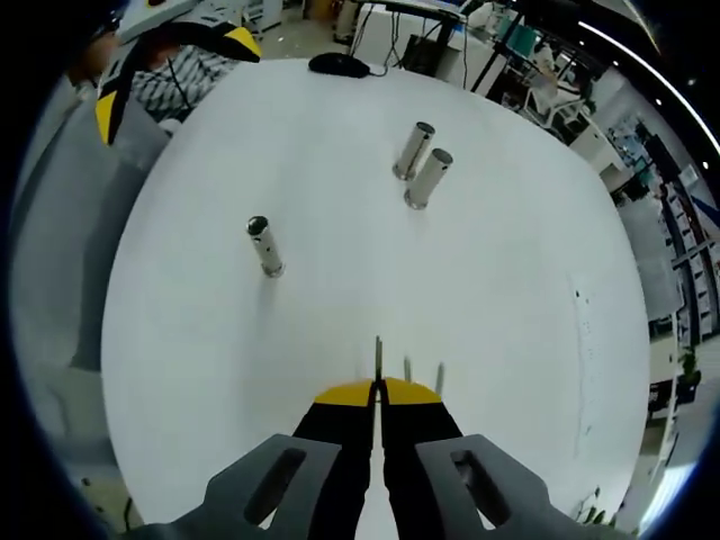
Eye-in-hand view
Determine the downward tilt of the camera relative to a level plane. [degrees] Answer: 67
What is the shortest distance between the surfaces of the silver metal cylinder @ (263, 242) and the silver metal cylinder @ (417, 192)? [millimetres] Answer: 130
